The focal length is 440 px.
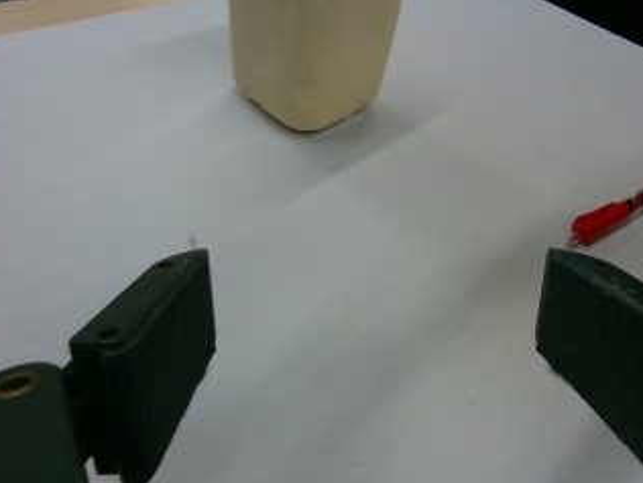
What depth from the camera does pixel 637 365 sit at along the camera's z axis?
2.78 inches

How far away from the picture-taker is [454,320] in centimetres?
21.4

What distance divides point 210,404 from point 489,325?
134 mm

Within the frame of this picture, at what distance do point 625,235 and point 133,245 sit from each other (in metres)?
0.29

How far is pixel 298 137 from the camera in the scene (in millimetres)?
289

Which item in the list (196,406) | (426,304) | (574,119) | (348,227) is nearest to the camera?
(196,406)

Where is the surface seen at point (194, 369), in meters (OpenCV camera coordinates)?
(-0.025, 0.025, 0.088)

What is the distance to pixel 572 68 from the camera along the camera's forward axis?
0.41m

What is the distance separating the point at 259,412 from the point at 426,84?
287 millimetres

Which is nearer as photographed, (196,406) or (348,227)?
(196,406)

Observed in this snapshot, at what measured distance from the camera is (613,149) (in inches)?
12.94

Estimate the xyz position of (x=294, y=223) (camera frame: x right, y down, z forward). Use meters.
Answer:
(-0.015, -0.010, 0.242)

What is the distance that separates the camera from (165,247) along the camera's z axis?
0.726ft

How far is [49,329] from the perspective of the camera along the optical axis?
187 millimetres

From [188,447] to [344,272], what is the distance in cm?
10.5

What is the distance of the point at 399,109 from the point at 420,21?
0.532 feet

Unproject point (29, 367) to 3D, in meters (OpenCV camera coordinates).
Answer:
(-0.044, 0.019, 0.067)

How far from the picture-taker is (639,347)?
0.07m

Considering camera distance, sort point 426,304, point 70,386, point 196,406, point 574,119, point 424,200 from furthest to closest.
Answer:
point 574,119 → point 424,200 → point 426,304 → point 196,406 → point 70,386

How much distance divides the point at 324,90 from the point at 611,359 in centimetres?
22.0

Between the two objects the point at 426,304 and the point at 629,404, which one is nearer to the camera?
the point at 629,404

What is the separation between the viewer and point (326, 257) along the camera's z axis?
229 millimetres

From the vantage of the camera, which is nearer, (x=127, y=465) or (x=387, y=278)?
(x=127, y=465)
